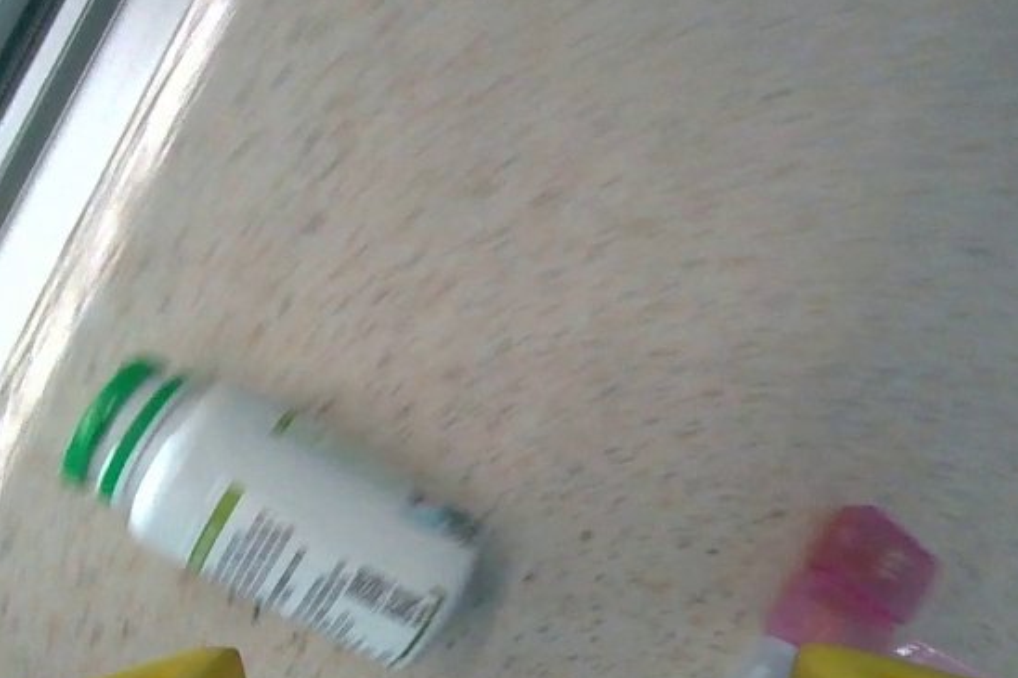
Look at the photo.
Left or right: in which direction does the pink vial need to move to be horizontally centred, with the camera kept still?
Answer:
left
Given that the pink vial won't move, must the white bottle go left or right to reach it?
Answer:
right
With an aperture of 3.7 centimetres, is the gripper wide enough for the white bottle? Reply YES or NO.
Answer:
NO
